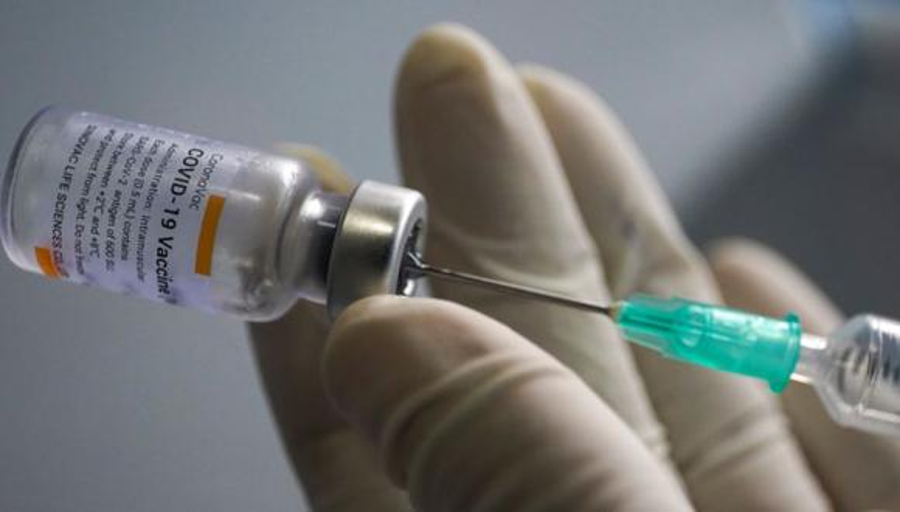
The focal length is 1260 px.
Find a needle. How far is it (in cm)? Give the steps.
Pixel: (498, 286)
Endpoints: (407, 264), (613, 312)
Apparent size = √((613 − 407)² + (312 − 264)²) = 212 px
Actual size ≈ 2.1 cm
Distance from the camera = focal length × actual size / apparent size = 1260 × 2.1 / 212 = 12.5 cm
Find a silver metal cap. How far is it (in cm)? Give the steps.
Pixel: (374, 244)
Endpoints: (335, 317), (404, 188)
Apparent size = √((404 − 335)² + (317 − 188)²) = 146 px
Actual size ≈ 1.3 cm
Distance from the camera = focal length × actual size / apparent size = 1260 × 1.3 / 146 = 11.2 cm
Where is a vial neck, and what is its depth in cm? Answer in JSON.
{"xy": [311, 244], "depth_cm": 11.8}
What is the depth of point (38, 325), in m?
0.127
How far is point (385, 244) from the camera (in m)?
0.115
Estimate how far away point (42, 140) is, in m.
0.117
